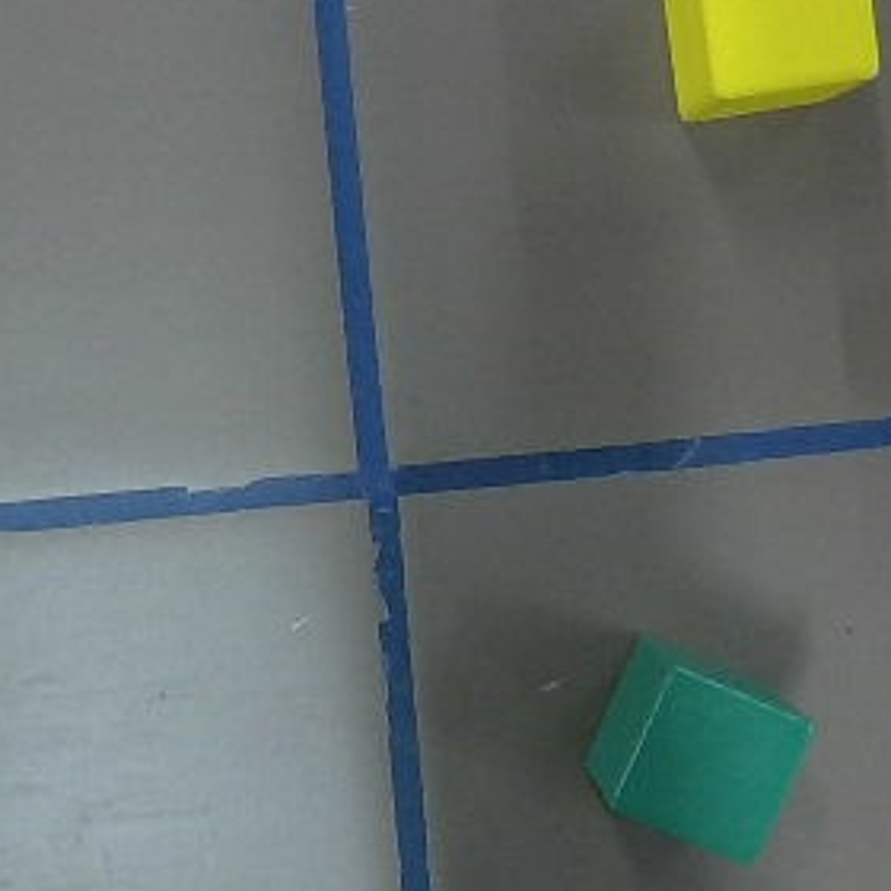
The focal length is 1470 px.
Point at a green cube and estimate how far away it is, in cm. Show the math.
Position in the image: (695, 758)
Edges: (605, 712), (788, 793)
Size in pixels = sqrt((788 - 605)**2 + (793 - 712)**2) = 200 px
Actual size ~ 6.2 cm
Distance from the camera = focal length * actual size / size in pixels = 1470 * 6.2 / 200 = 45.6 cm
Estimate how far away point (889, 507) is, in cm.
49.5
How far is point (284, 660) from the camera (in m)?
0.493
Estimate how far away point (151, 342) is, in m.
0.480
